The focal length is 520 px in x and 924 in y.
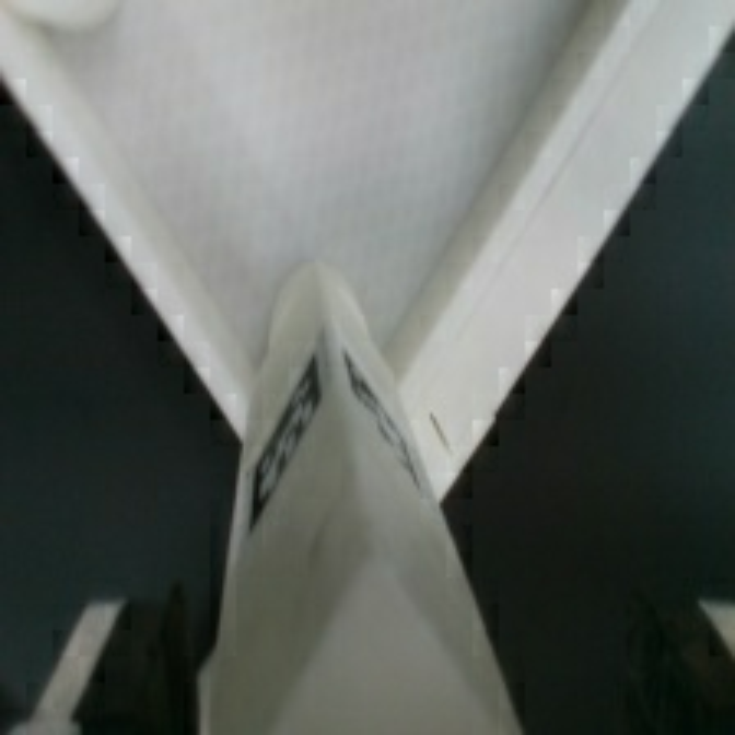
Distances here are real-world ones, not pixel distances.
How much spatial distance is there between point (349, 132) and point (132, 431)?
0.10m

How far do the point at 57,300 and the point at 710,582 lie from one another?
10.75 inches

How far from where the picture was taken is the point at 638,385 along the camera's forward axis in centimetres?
21.1

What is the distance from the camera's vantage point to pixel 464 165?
0.595ft

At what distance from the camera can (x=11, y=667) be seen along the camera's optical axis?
19.0 centimetres

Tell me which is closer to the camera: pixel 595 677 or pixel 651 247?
pixel 651 247

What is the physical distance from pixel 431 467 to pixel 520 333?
38mm

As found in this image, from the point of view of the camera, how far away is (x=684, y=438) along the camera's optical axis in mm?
219

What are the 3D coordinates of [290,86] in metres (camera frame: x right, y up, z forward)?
(-0.027, 0.050, 0.168)

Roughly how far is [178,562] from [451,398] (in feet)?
0.35

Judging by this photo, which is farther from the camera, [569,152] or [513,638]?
[513,638]

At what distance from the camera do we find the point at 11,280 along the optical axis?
167 millimetres

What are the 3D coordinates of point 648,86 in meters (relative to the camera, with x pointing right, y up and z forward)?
(0.085, 0.048, 0.161)

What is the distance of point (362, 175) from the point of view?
17.6 centimetres

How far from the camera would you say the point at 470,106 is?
178 millimetres

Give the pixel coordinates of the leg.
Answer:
(329,493)

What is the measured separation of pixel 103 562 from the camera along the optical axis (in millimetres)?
189

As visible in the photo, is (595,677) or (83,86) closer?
(83,86)
